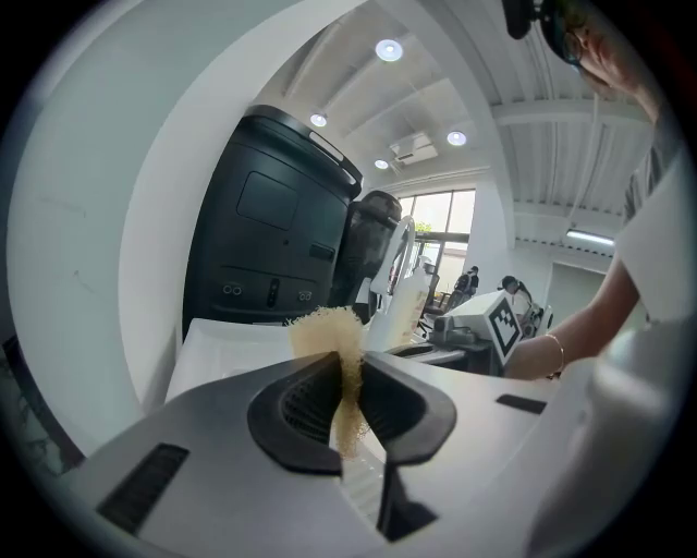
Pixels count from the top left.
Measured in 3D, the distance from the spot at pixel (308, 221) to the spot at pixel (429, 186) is 5.9 meters.
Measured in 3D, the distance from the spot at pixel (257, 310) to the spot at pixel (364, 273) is 0.6 meters.
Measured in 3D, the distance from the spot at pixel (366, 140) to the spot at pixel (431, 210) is 3.2 meters.
